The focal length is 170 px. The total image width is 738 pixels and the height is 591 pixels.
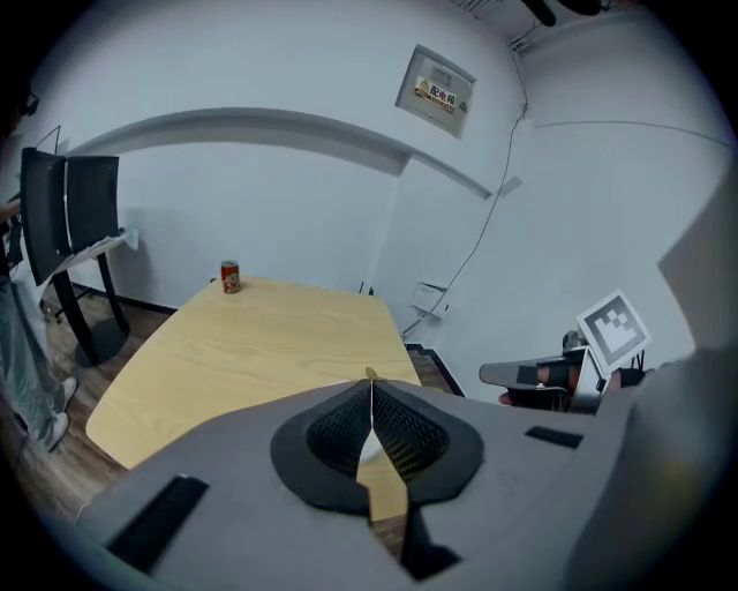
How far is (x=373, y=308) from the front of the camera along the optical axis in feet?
1.934

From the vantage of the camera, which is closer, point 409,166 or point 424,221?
point 409,166

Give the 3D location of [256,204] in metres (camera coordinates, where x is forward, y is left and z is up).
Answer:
(0.853, 0.672, 0.529)

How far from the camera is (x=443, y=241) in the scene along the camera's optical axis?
1.146m

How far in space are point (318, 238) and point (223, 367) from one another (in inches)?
36.68

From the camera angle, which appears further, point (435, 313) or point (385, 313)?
point (435, 313)

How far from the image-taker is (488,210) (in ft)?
3.611

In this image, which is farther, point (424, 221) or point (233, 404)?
point (424, 221)

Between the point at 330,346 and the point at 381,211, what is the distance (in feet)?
3.112

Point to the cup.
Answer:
(373, 451)

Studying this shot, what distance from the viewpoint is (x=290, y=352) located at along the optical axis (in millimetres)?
330

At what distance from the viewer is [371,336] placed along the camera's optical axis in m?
0.456

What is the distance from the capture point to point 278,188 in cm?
84.9

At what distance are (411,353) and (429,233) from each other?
3.460 ft

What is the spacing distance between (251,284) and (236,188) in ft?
2.479

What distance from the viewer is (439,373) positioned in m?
1.414

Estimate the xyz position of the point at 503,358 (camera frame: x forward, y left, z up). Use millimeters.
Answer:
(925, -854, -413)

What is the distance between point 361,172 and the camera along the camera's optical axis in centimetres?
92.0
